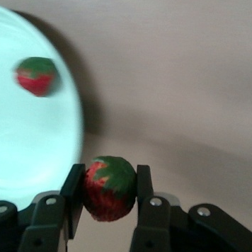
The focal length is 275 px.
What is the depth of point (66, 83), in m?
0.218
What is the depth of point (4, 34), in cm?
24.5
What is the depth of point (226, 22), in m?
0.199
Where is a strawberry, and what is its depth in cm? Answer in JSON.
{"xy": [109, 199], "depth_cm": 13.1}
